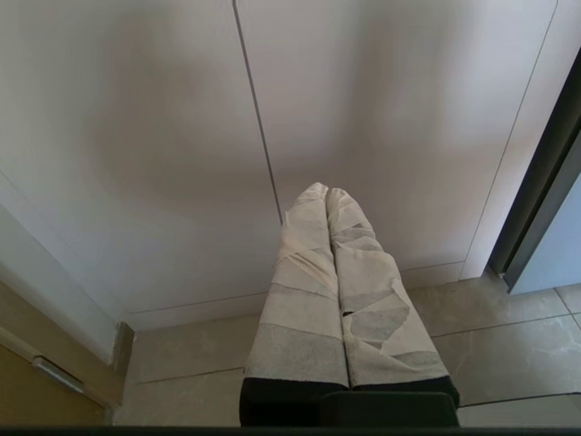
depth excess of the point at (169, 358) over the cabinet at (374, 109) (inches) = 15
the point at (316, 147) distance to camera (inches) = 28
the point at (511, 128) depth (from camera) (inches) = 29
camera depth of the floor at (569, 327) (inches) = 40
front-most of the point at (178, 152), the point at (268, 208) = point at (178, 152)
